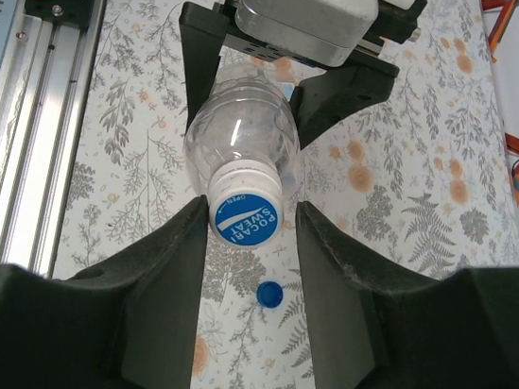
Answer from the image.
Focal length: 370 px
**Question:** the depth at the loose blue cap near <270, 293> in inches? Just the number.
**Answer:** 17.5

**Question:** Is the loose blue cap near <270, 293>'s width bigger than 2 inches? Return a boolean.
**Answer:** false

**Question:** Length of the straight line joining the loose blue cap near <270, 293> and the aluminium rail near <8, 77> in inches? Just the number.
**Answer:** 15.3

**Question:** I want to know how far the aluminium rail near <8, 77> is from the camera. Measure in inches. Just the number.
**Answer:** 16.2

